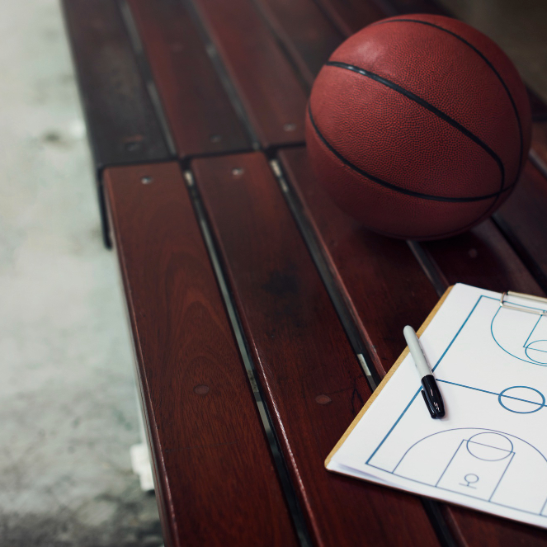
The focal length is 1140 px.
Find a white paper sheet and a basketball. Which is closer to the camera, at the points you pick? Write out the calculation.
White paper sheet: at (513, 413), depth ≈ 100.4 cm
Basketball: at (417, 127), depth ≈ 112.0 cm
Compare the depths: 100.4 < 112.0
Answer: white paper sheet
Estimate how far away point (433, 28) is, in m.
1.158
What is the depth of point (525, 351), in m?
1.074
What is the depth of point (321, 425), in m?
1.008
